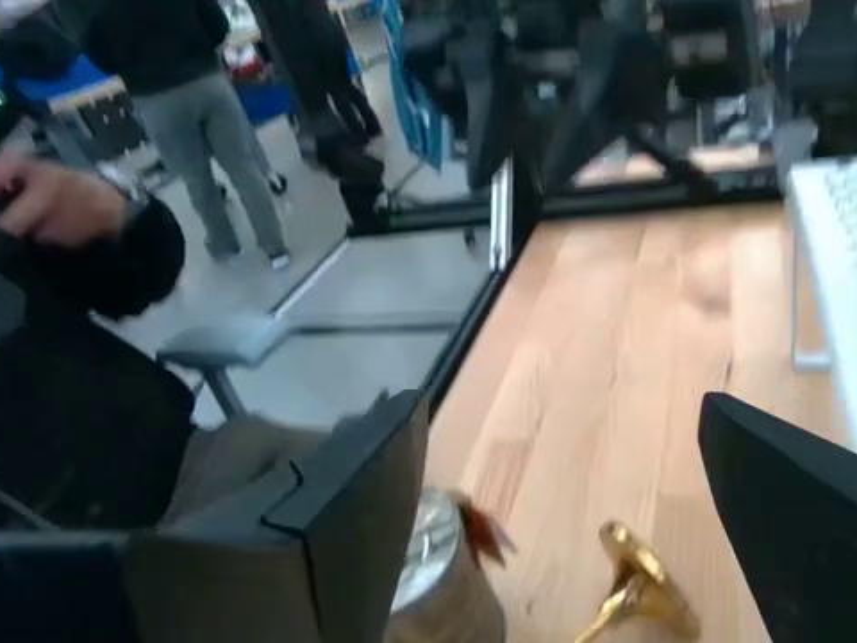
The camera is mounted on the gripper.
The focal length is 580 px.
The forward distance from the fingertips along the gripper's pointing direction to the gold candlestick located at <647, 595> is 11.9 cm.
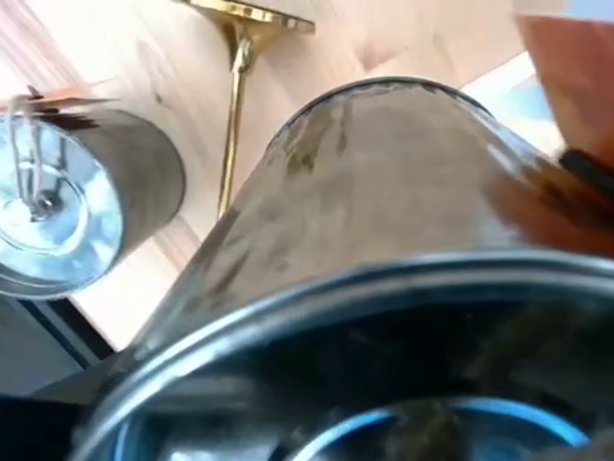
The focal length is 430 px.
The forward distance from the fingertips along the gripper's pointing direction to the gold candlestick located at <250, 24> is 11.0 cm.
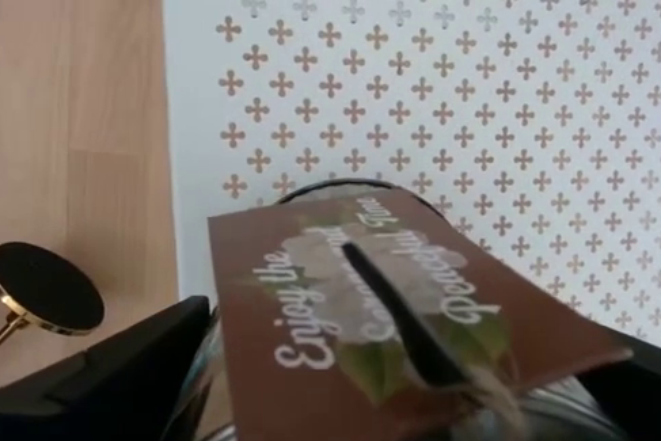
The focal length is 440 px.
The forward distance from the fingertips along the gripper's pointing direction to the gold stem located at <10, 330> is 12.0 cm.
